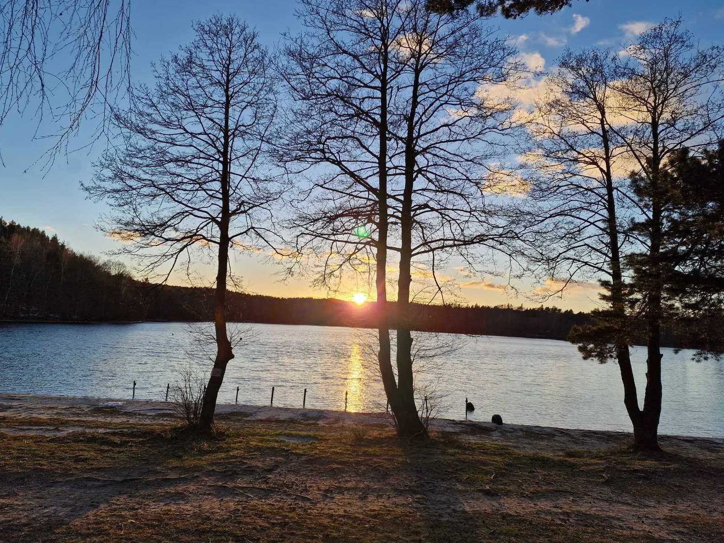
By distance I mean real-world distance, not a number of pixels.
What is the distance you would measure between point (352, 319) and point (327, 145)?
4.35 meters

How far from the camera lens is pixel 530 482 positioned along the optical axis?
7.89 meters

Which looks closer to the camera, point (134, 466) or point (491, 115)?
point (134, 466)

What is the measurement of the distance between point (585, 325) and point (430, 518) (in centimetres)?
1058

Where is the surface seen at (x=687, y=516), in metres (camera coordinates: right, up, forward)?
(4.41, -3.32, 6.62)

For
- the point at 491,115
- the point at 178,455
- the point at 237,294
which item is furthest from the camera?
the point at 237,294

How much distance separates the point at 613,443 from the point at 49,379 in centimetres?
3327

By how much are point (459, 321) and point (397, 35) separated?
739 cm

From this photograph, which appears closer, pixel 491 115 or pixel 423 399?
pixel 491 115

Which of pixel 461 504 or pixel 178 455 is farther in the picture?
pixel 178 455

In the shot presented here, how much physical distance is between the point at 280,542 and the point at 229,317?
28.4 ft

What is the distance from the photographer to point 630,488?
7.93 m

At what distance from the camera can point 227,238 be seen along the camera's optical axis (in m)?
12.0

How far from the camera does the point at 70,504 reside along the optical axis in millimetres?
5715

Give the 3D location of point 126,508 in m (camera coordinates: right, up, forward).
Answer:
(-2.73, -2.74, 5.66)

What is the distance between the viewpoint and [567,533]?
5.56 meters

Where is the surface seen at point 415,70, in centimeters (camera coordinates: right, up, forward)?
(129, 480, 1167)

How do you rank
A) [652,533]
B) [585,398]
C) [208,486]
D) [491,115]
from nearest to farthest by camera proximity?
[652,533] < [208,486] < [491,115] < [585,398]

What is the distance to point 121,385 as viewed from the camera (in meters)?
32.5

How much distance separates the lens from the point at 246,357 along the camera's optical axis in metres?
58.6

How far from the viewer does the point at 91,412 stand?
658 inches

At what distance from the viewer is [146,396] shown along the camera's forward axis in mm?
28243

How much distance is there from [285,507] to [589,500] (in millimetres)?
4385
